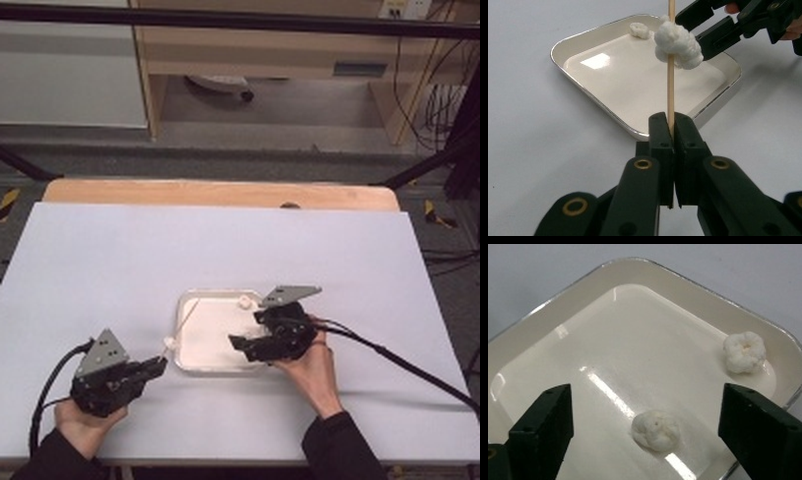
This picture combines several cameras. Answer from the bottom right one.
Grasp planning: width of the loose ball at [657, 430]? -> Around 0.9in, I'd say.
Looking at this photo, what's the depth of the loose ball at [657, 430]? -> The loose ball at [657, 430] sits about 4.6in away.
